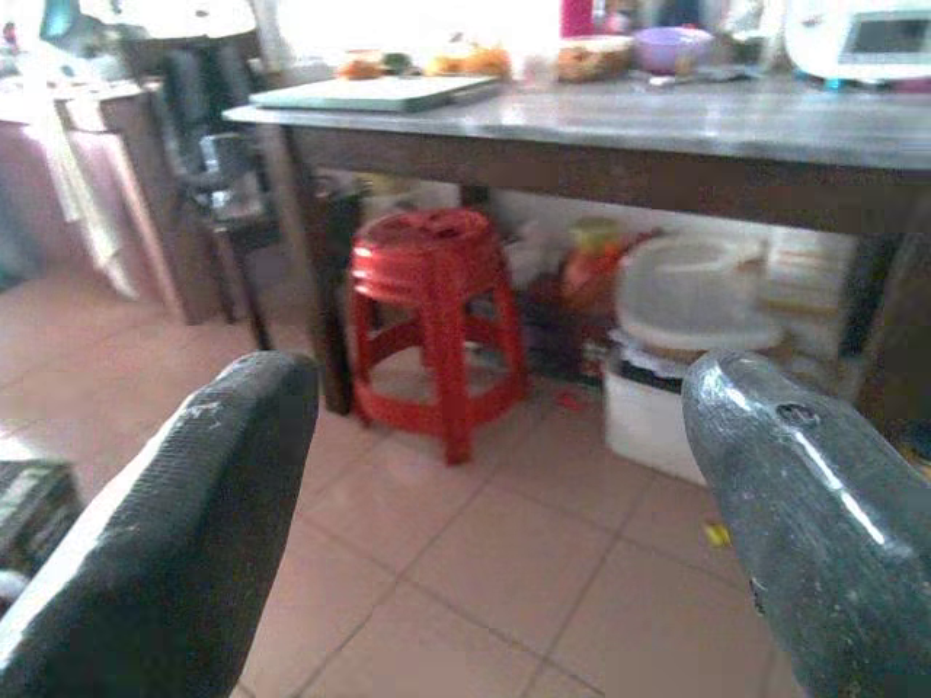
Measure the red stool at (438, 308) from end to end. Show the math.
True size ≈ 45.5 cm
Edge pixels: (436, 211), (441, 436)
Apparent size = sqrt((441 - 436)^2 + (436 - 211)^2) = 225 px
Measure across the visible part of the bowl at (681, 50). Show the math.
True size ≈ 13.3 cm
Edge pixels: (634, 50), (709, 50)
Apparent size = 709 - 634 = 75 px
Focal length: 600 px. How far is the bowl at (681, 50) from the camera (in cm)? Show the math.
Depth = focal length * true size / apparent size = 600 * 13.3 / 75 = 106.4 cm
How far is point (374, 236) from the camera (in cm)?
115.2
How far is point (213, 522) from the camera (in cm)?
6.3
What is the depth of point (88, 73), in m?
1.483
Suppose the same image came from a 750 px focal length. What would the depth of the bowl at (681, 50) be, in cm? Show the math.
Depth = focal length * true size / apparent size = 750 * 13.3 / 75 = 133.0 cm
